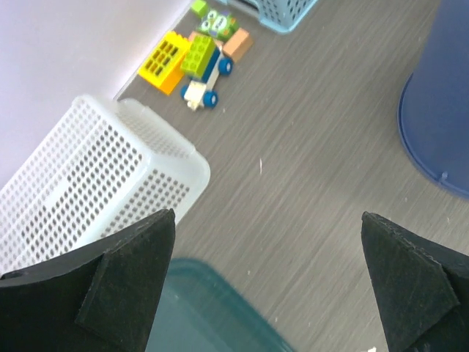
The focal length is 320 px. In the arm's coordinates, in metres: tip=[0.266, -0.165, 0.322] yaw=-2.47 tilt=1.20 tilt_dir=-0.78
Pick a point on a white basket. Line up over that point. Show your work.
White basket: pixel (113, 168)
Where the gripper would land: (333, 257)
Error right in the image ≈ -0.283 m
Error up in the image ≈ 0.118 m
Image right, in the arm's axes = (cos(yaw), sin(yaw)) = (cos(-2.47), sin(-2.47)) = (-0.783, -0.622)
Image up, in the arm's axes = (-sin(yaw), cos(yaw)) = (0.622, -0.783)
Move = error right × image right + error up × image up = -0.283 × (-0.783, -0.622) + 0.118 × (0.622, -0.783) = (0.295, 0.084) m
Goal = tip + move = (0.266, -0.165) + (0.295, 0.084) = (0.561, -0.081) m
Distance to move = √(0.295² + 0.084²) = 0.307 m
Lined up to begin with (within 0.02 m)? 0.307 ≥ 0.02, so no
